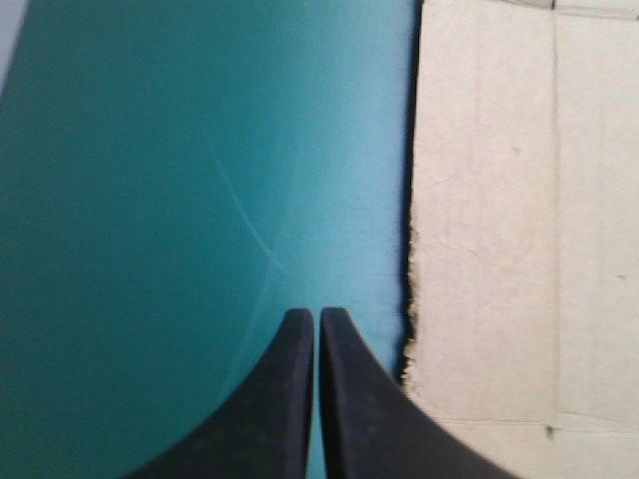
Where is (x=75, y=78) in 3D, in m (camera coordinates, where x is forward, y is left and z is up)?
(0.336, 0.162, 0.092)

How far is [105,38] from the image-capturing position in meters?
0.34

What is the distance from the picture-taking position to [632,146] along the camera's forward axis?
1.038 ft

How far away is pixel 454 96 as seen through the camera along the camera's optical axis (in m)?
0.33

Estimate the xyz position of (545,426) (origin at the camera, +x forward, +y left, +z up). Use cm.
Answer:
(28.8, -13.2, -12.2)

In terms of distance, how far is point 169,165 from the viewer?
0.32m

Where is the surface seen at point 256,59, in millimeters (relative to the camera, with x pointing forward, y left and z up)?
(335, 40, 106)

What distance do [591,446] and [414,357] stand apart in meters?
0.11

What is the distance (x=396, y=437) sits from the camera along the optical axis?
67 mm

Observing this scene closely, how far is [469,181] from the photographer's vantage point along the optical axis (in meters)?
0.32

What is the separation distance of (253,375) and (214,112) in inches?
10.52

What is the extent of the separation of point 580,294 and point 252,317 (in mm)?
200

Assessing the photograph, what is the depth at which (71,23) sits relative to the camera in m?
0.34

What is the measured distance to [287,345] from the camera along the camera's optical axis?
0.313 ft

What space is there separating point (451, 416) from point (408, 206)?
12.7 centimetres

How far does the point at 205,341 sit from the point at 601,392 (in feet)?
0.77

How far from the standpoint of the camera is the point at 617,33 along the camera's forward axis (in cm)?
32.9

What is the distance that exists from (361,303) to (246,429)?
0.24m
